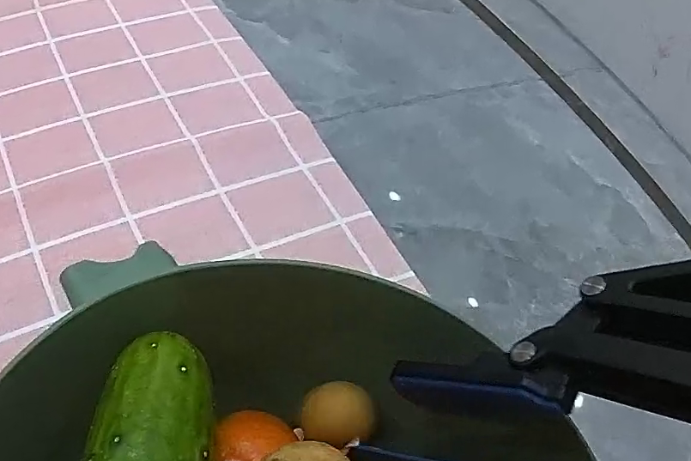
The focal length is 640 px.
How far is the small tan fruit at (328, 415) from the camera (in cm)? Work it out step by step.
True size ≈ 2.6 cm
Edges: (300, 415), (376, 415)
Apparent size = 376 - 300 = 76 px
Depth = focal length · true size / apparent size = 640 · 2.6 / 76 = 21.9 cm
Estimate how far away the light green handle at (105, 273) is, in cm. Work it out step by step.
True size ≈ 3.3 cm
Edges: (62, 291), (165, 249)
Apparent size = √((165 - 62)² + (291 - 249)²) = 111 px
Depth = focal length · true size / apparent size = 640 · 3.3 / 111 = 19.0 cm
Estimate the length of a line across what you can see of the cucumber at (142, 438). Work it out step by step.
True size ≈ 3.2 cm
Edges: (91, 424), (208, 456)
Apparent size = √((208 - 91)² + (456 - 424)²) = 121 px
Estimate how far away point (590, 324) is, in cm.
16.3
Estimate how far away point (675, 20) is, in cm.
106.3
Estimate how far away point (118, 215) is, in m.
0.289
